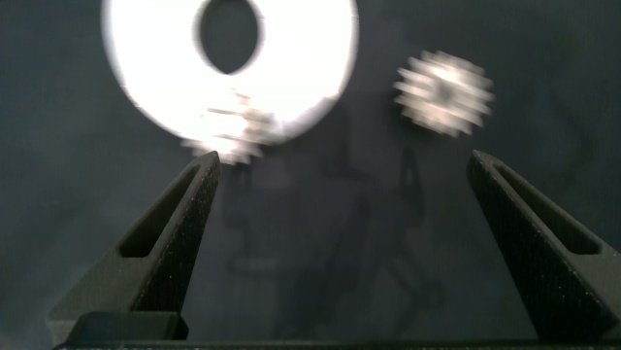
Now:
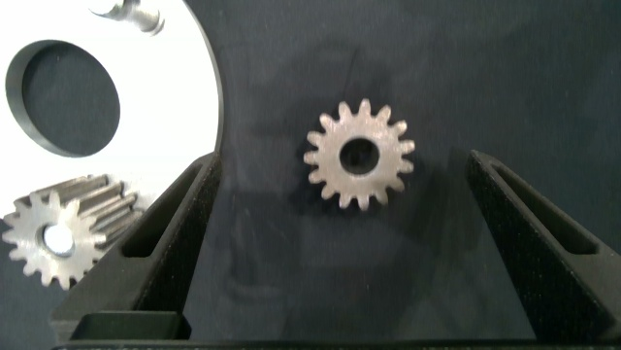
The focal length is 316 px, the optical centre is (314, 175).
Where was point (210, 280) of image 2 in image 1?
[293, 188]
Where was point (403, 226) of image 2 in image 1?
[446, 157]
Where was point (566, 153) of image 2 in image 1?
[562, 114]
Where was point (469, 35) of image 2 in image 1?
[506, 24]
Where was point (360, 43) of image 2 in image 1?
[434, 20]
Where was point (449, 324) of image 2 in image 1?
[469, 240]
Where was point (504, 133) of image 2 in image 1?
[522, 95]
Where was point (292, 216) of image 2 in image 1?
[367, 141]
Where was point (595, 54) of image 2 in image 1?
[585, 48]
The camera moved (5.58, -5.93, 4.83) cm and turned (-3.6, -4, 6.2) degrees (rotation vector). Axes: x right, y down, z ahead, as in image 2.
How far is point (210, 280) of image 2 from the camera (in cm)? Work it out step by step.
Match in image 1: (293, 188)
Lens distortion: small
With the camera's turn undone = (293, 188) rotated by (3.6, 4, -6.2) degrees = (316, 169)
Disparity in y = 169 - 280 = -111 px
Pixels from centre = 169 - 175 = -6 px
Depth = (focal length * move down - pixels from centre * move ahead) / disparity = (316 * (-5.93) - (-6) * 4.83) / (-111) = (-1873.88 - (-28.98)) / (-111) = -1844.9 / (-111) = 16.6 cm
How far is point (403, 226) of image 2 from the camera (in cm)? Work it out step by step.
Match in image 1: (446, 157)
Lens distortion: small
With the camera's turn undone = (446, 157) rotated by (3.6, 4, -6.2) degrees = (470, 120)
Disparity in y = 120 - 226 = -106 px
Pixels from centre = 120 - 175 = -55 px
Depth = (focal length * move down - pixels from centre * move ahead) / disparity = (316 * (-5.93) - (-55) * 4.83) / (-106) = (-1873.88 - (-265.65)) / (-106) = -1608.23 / (-106) = 15.2 cm
